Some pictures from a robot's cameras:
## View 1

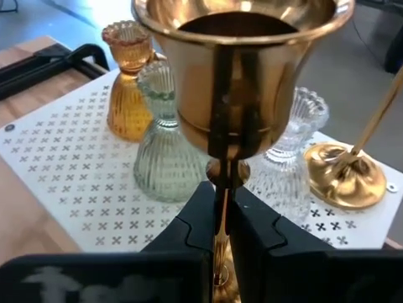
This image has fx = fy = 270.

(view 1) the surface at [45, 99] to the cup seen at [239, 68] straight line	22 inches
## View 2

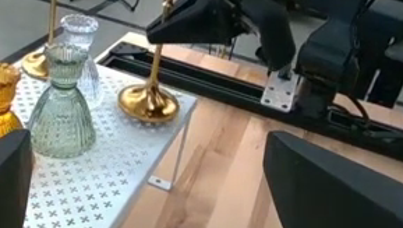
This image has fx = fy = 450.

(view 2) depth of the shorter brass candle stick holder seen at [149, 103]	19 inches
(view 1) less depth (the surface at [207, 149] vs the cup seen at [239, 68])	The cup seen at [239, 68]
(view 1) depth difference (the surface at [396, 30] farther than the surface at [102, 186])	90 inches
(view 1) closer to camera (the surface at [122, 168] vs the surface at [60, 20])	The surface at [122, 168]
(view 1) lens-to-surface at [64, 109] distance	11 inches
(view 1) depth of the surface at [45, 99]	20 inches
